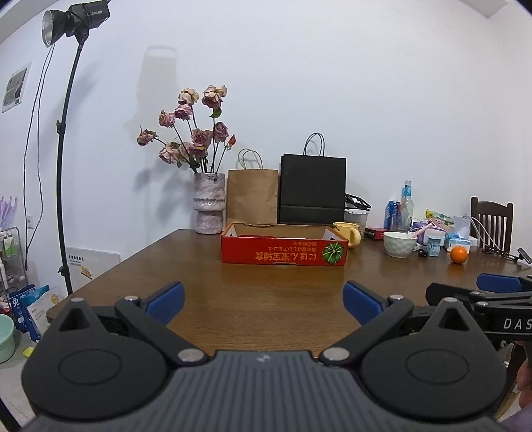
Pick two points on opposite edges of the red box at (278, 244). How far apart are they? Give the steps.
True size ≈ 32.1 cm
Opposite edges: (221, 242), (347, 247)
Size in pixels = √((347 − 221)² + (247 − 242)²) = 126 px
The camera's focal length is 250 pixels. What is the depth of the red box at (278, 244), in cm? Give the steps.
Distance = focal length × true size ÷ size in pixels = 250 × 32.1 ÷ 126 = 63.7 cm
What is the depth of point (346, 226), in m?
0.856
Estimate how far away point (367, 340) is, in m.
0.065
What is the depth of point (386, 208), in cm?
103.7
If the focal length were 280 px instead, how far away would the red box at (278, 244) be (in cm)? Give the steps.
Distance = focal length × true size ÷ size in pixels = 280 × 32.1 ÷ 126 = 71.3 cm
